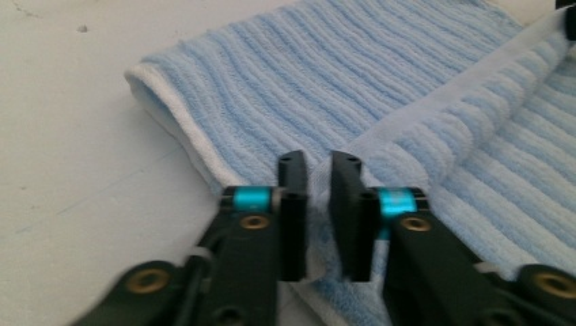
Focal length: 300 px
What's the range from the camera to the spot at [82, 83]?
6.0 inches.
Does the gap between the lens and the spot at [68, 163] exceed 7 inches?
Nope.
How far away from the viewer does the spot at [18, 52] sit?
About 6.3 inches.
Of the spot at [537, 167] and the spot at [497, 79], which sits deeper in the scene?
It's the spot at [497, 79].
